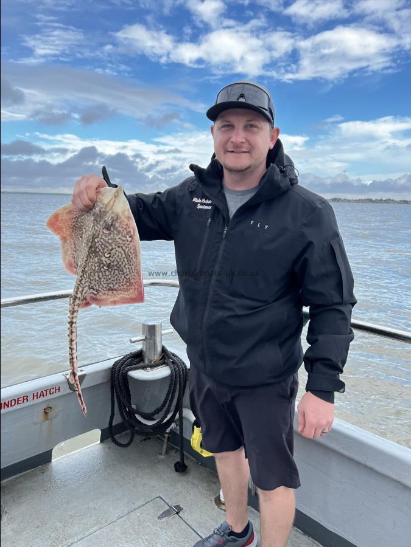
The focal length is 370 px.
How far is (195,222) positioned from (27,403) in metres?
1.52

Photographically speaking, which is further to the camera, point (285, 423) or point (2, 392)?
point (2, 392)

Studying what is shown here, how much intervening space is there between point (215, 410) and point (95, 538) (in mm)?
1007

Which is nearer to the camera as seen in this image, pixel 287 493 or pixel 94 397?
pixel 287 493

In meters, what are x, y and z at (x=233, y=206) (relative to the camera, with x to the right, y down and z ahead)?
(0.13, -0.30, 1.70)

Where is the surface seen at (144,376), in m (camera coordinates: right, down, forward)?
(-0.42, 0.70, 2.52)

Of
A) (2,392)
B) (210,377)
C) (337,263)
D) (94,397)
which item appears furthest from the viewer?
(94,397)

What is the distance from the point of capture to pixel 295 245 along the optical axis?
4.97 ft

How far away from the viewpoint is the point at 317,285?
148 cm

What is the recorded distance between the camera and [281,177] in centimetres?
158

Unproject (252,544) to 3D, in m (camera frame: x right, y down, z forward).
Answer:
(0.25, 1.42, 1.95)

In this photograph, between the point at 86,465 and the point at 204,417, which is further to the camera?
the point at 86,465

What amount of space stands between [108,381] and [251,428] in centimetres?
134

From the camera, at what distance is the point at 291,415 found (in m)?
1.69

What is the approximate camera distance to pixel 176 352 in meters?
2.90

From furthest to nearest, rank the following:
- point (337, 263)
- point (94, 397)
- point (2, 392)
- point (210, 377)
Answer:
point (94, 397)
point (2, 392)
point (210, 377)
point (337, 263)

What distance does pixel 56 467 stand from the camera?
2463mm

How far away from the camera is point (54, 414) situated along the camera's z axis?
2369 millimetres

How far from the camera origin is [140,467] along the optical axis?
254 cm

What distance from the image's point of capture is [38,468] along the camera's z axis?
2443mm

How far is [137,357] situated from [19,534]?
46.1 inches

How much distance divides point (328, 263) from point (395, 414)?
20.3ft

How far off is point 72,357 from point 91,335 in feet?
25.2
